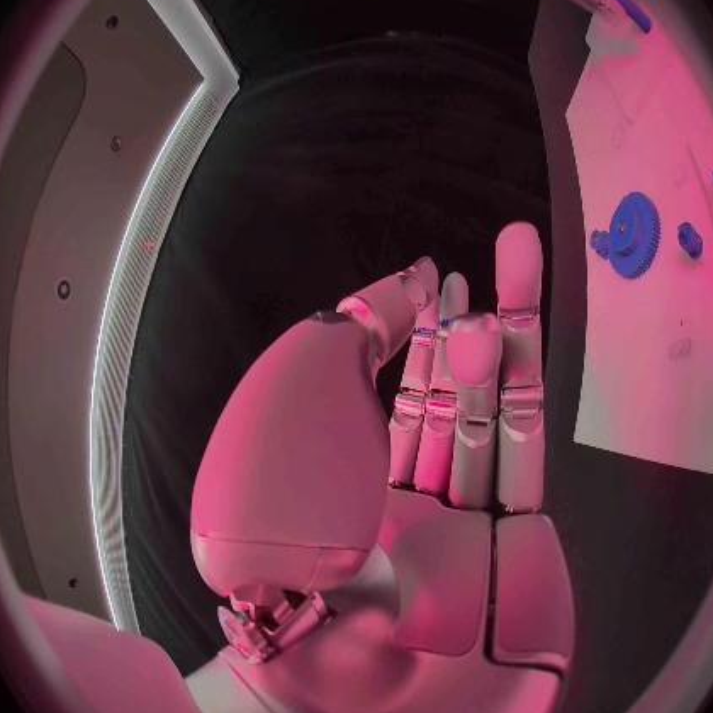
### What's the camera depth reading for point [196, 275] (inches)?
Roughly 33.4 in from the viewpoint.

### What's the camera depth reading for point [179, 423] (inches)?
Roughly 31.8 in from the viewpoint.

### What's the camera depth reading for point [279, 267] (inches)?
Roughly 28.1 in from the viewpoint.

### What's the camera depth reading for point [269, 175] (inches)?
Roughly 30.9 in from the viewpoint.

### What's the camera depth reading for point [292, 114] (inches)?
Roughly 31.6 in from the viewpoint.

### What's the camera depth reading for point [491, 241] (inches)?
Roughly 20.9 in from the viewpoint.

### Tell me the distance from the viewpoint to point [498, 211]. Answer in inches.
Roughly 21.1 in.

